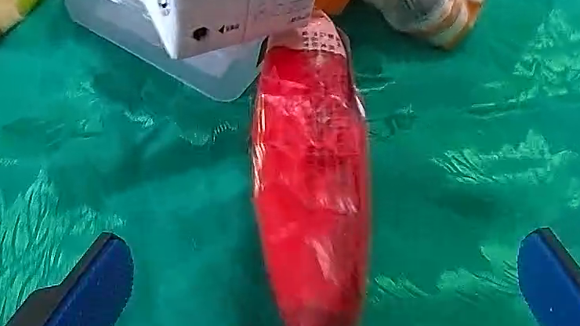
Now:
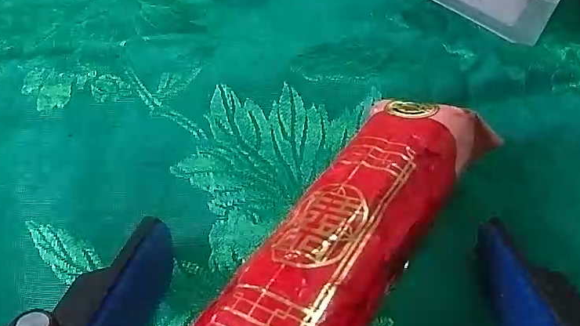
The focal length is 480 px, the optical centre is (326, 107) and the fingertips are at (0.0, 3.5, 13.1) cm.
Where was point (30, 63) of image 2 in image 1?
out of view
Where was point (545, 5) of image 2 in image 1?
[246, 54]
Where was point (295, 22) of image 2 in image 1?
out of view
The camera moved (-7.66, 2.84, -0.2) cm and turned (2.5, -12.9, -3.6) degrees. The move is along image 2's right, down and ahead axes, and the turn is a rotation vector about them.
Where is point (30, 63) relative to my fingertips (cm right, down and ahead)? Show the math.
Match in image 1: out of view, so can't triangulate
Depth by eye ≈ 15.1 cm
Right of the camera ≈ -10.8 cm
Down from the camera ≈ -1.6 cm
From the fingertips = (right, down, depth) − fingertips = (-10.8, -1.6, 15.1) − (0.0, 3.5, 13.1) = (-10.8, -5.1, 2.0) cm
If I closed now, would that point be between the fingertips? no
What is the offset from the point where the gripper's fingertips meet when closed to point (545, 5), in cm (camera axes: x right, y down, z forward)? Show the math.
Match in image 1: (246, 54)
Lens distortion: too large to triangulate
Depth by eye ≈ 16.8 cm
Right of the camera ≈ 8.5 cm
Down from the camera ≈ -4.0 cm
From the fingertips = (right, down, depth) − fingertips = (8.5, -4.0, 16.8) − (0.0, 3.5, 13.1) = (8.5, -7.5, 3.7) cm
If I closed now, would that point be between the fingertips? no
